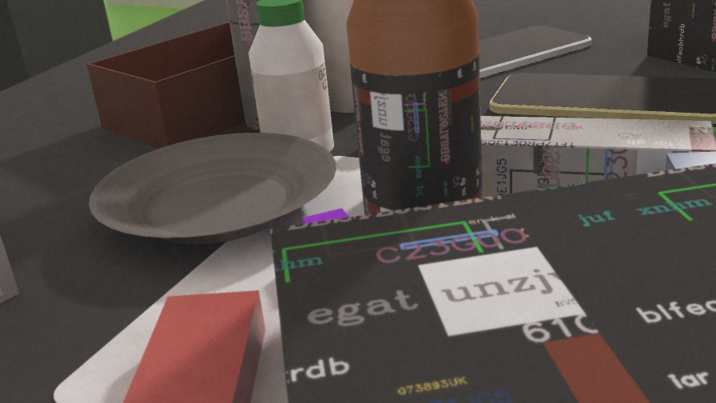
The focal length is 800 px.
The camera is separated from the point at <316, 186> by 46 centimeters.
The plate at <212, 187> has a depth from the camera of 51 centimeters.
Of the bottle at <290, 74> and the phone at <527, 48>, the one with the larger depth is the phone.
Relative to the camera, the bin at <174, 97> sits at a depth of 57 centimeters.
Between the point at <684, 222> and the point at <350, 340>, the one that comes first in depth is the point at <350, 340>.
A straight line from the plate at <212, 187> to the bottle at <290, 74> would be 9 centimeters long.
The z-distance from the camera to the point at <594, 4> is 86 centimeters.
